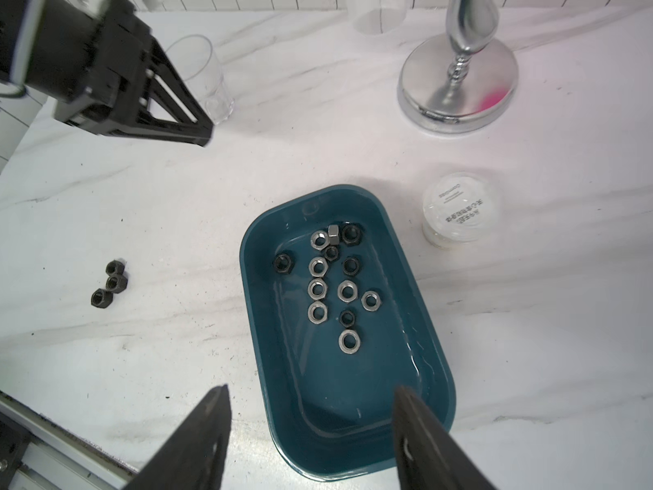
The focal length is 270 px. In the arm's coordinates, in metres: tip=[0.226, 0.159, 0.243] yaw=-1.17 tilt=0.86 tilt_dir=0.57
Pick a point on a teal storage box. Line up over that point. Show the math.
Teal storage box: pixel (353, 402)
Going straight down, the gripper lands at: (352, 375)
Error right in the image: about 0.000 m
Error up in the image: about -0.025 m
Image right, in the arm's axes = (cos(yaw), sin(yaw)) = (cos(-1.17), sin(-1.17)) = (0.390, -0.921)
Image up, in the arm's axes = (-sin(yaw), cos(yaw)) = (0.921, 0.390)
Move = error right * image right + error up * image up = 0.000 * (0.390, -0.921) + (-0.025) * (0.921, 0.390) = (-0.023, -0.010) m
Goal = tip + move = (0.226, 0.159) + (-0.023, -0.010) = (0.203, 0.149) m
Length of the move = sqrt((-0.023)^2 + (-0.010)^2) = 0.025 m
Lined up before the move (within 0.02 m)? 0.025 >= 0.02, so no
